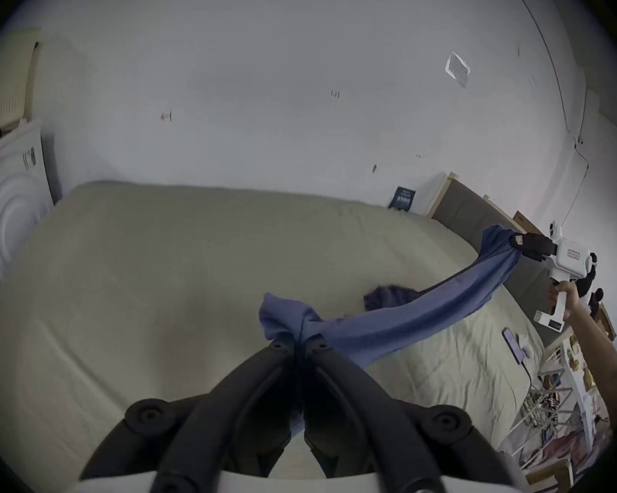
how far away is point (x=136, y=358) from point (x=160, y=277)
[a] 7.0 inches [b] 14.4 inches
a
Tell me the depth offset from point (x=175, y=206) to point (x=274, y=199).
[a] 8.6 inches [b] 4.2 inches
a
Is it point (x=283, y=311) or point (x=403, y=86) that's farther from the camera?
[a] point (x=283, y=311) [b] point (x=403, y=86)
b
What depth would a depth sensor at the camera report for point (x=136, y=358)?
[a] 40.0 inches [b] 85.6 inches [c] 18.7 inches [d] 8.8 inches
d
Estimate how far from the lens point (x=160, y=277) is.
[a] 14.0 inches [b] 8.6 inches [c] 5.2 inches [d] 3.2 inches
a
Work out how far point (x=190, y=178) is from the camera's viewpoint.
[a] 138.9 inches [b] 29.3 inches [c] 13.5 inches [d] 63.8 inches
b
